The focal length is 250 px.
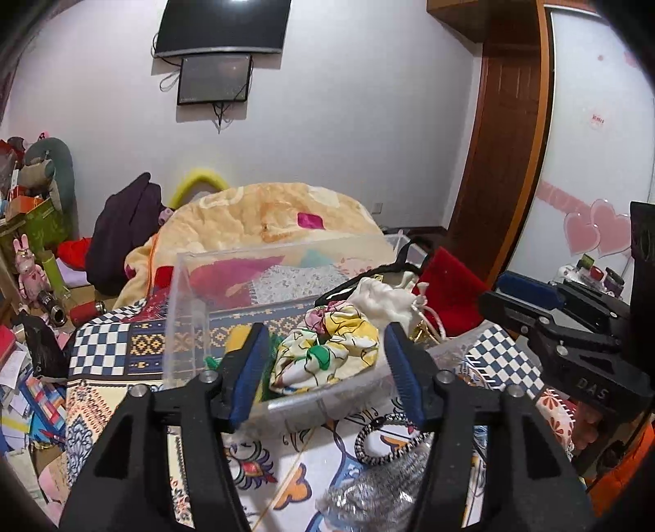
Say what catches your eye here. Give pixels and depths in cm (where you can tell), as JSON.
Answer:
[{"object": "clear plastic bin", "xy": [184, 311]}, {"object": "heaped peach blanket", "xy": [262, 217], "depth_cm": 73.3}, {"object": "black-and-white hair tie", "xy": [385, 442]}, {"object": "bed", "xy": [102, 360]}]

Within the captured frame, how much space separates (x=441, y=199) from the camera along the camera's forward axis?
220.5cm

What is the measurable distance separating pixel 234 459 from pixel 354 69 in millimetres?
1838

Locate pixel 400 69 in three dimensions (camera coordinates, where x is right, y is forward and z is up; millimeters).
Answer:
(529, 1371, 1415)

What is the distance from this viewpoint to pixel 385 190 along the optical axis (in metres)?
1.894

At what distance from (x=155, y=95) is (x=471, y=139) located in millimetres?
2493

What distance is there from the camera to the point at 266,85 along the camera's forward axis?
116.4cm

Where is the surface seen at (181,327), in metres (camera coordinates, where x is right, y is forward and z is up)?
(-0.110, 0.162, -0.048)

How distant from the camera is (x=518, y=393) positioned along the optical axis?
0.057 m

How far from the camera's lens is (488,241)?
1.882 m

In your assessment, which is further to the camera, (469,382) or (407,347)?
(469,382)

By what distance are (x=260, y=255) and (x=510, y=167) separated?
2.171 meters

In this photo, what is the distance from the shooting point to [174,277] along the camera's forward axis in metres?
0.181

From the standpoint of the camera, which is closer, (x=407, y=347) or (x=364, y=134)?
(x=407, y=347)

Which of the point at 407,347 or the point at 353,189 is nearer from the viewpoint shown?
the point at 407,347

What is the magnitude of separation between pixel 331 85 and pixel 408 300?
1616 mm

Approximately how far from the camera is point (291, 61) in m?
1.125

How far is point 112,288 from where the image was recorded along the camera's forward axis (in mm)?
551
